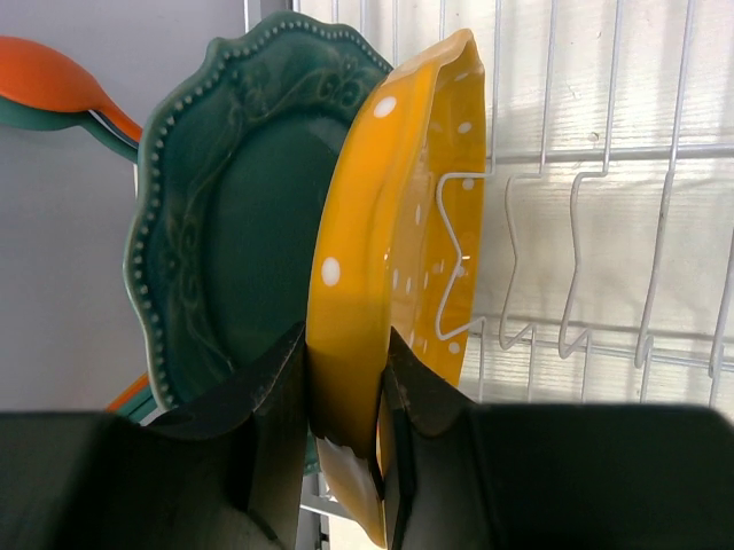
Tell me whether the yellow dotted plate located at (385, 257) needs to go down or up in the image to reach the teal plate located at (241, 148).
Up.

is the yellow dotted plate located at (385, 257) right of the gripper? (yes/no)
Yes.

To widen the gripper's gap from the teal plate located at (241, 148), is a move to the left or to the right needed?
Right.

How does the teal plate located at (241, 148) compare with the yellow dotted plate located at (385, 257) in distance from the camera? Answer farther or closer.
Farther.

